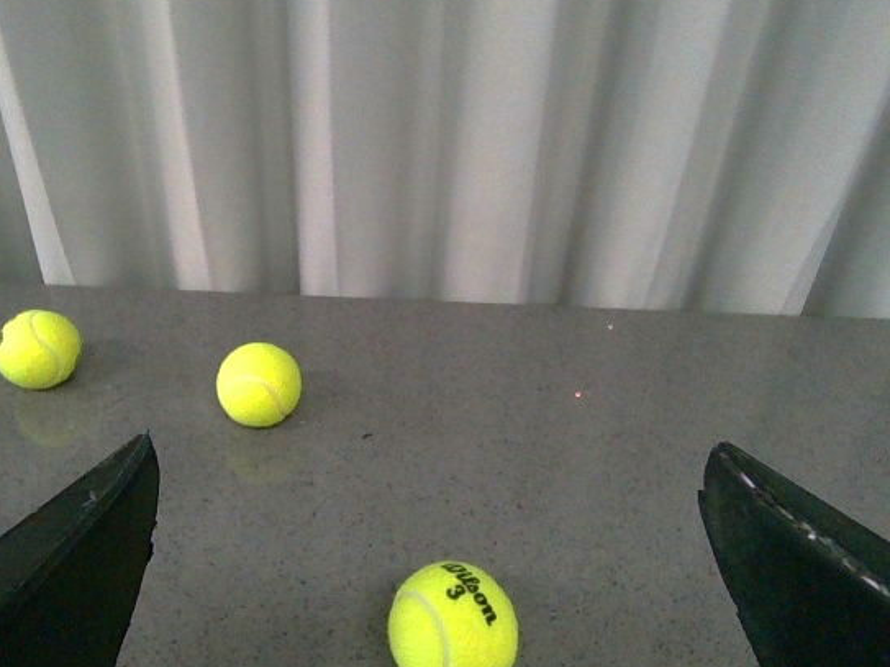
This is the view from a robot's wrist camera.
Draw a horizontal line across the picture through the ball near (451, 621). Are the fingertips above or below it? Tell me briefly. The fingertips appear above the ball near (451, 621) in the picture.
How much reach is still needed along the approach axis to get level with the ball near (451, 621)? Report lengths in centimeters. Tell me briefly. The ball near (451, 621): 12.2 centimeters.
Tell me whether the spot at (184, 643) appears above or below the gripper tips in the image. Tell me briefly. The spot at (184, 643) appears below the gripper tips in the image.
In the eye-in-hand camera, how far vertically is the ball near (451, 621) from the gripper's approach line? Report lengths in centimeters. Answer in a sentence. That's 21.9 centimeters down, gripper frame.
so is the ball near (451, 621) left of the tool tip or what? no
